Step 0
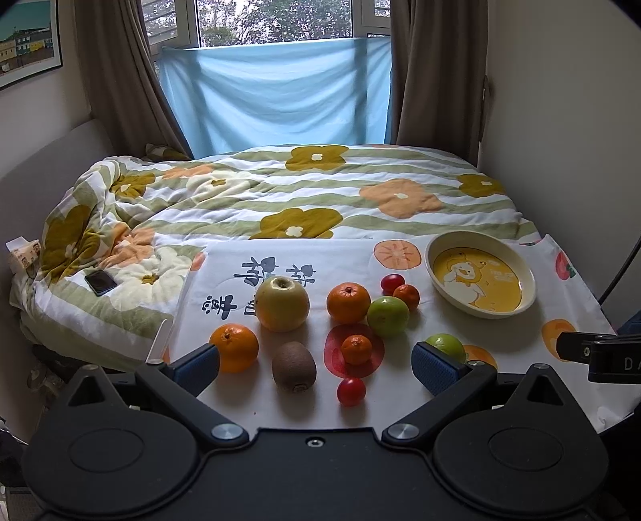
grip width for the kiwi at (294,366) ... 5 centimeters
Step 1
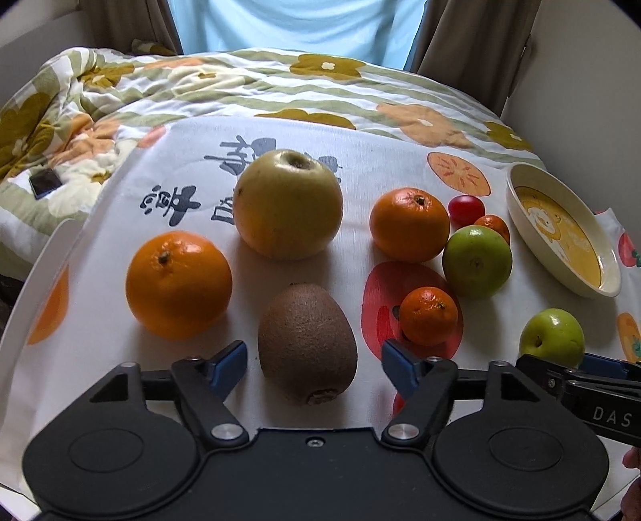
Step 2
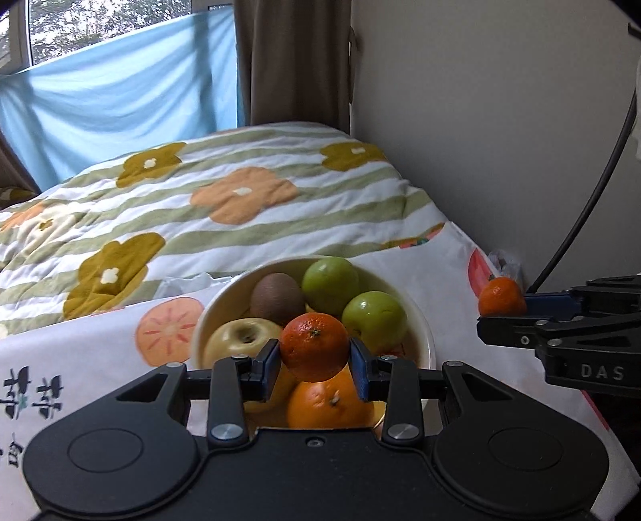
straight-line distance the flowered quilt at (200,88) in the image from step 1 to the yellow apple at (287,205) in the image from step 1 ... 87 centimeters
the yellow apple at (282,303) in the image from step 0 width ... 7 centimeters
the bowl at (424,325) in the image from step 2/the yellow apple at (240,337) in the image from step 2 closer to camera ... the yellow apple
